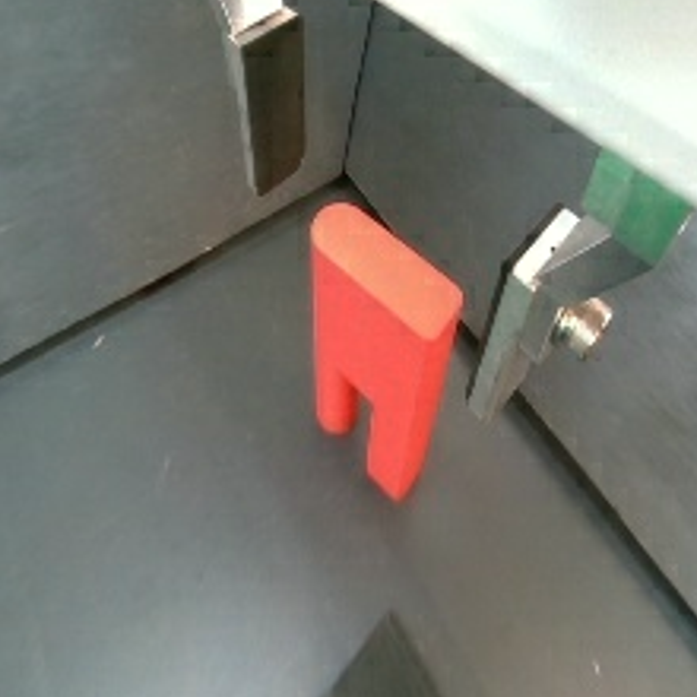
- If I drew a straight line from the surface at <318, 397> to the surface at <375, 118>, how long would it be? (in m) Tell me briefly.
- Just about 0.167 metres.
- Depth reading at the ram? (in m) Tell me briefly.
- I can't spot any ram.
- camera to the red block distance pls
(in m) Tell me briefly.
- Close to 0.192 metres.
